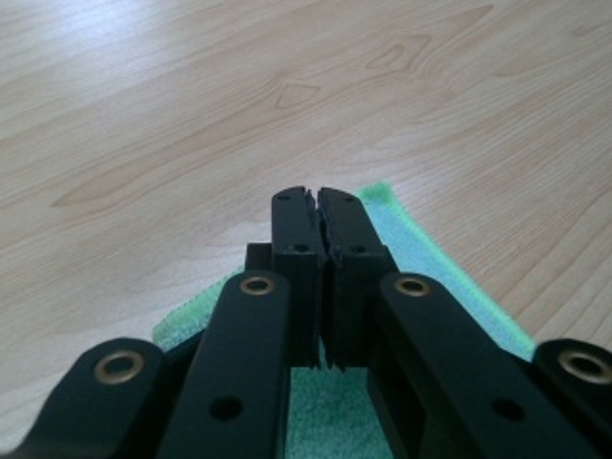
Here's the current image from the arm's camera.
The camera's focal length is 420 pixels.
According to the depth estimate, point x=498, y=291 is 0.208 meters from the camera.
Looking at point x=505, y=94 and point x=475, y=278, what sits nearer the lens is point x=475, y=278.
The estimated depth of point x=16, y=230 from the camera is 0.177 meters.
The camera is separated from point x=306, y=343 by 0.088 meters.
